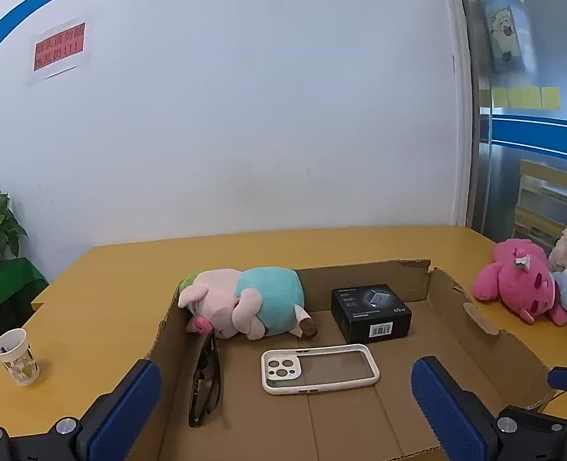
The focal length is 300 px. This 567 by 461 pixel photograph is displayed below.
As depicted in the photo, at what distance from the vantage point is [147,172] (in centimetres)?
88.9

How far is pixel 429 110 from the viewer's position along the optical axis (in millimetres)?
918

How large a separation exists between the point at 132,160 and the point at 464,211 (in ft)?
3.93

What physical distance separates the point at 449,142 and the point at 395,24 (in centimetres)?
46.7

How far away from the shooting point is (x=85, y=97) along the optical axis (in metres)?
0.78

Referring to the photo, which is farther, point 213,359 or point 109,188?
point 109,188

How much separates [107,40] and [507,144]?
1.40 metres

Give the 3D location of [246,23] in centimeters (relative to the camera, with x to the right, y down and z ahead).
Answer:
(-11.4, -65.5, 78.5)

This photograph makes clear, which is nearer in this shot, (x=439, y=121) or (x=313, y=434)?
(x=313, y=434)

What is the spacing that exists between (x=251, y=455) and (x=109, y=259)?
75.9 centimetres

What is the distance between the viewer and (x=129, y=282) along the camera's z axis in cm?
65.3

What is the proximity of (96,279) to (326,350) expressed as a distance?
0.61m

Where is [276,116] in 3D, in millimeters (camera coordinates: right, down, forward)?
(-20, -350, 885)

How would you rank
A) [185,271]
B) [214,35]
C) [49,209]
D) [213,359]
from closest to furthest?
[213,359] < [185,271] < [214,35] < [49,209]

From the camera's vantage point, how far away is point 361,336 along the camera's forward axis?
1.345ft

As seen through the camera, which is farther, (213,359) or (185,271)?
(185,271)

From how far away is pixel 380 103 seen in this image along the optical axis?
2.953 feet

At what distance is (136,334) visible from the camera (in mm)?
459

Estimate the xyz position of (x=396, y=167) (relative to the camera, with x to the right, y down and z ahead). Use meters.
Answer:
(0.380, -0.222, 0.968)

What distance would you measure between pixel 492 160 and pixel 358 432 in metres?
1.09

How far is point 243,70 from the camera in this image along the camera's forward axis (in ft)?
2.73

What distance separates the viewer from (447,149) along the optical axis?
0.96 m

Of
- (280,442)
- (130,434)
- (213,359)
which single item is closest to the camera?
(130,434)
